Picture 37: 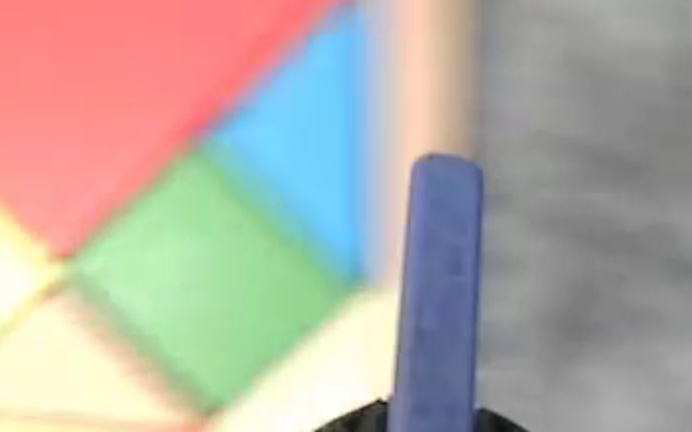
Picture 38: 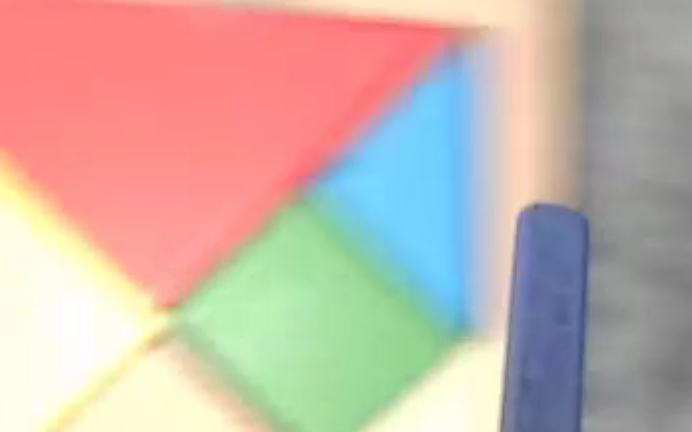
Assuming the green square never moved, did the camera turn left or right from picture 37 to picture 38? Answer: left
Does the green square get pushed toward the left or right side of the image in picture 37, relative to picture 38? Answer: left
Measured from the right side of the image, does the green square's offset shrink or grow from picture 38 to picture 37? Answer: grow
